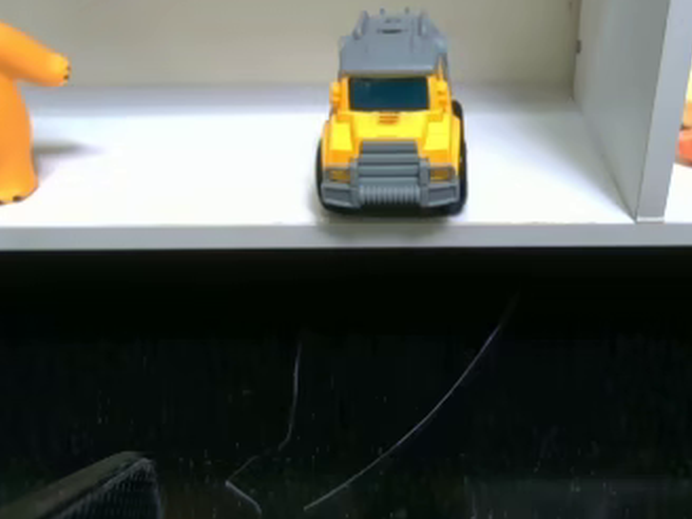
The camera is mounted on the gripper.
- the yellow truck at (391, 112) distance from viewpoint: 280 millimeters
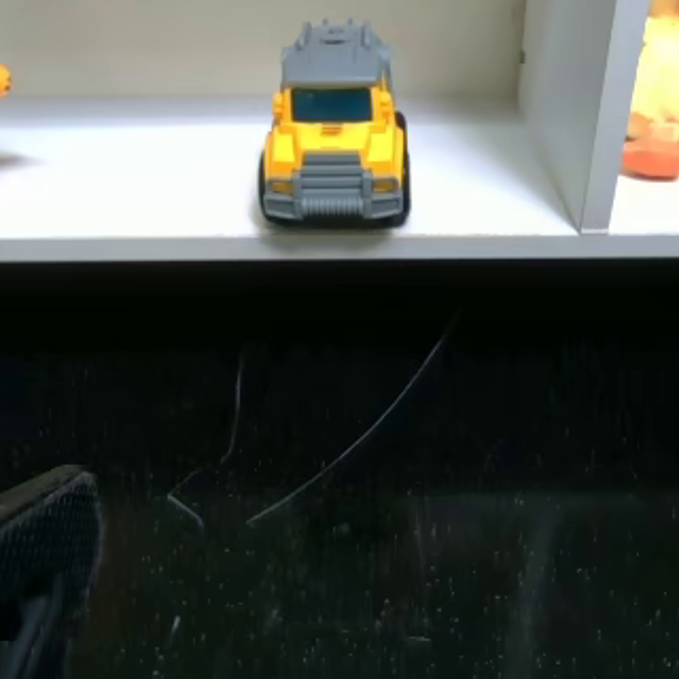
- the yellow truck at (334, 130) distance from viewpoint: 275 millimeters
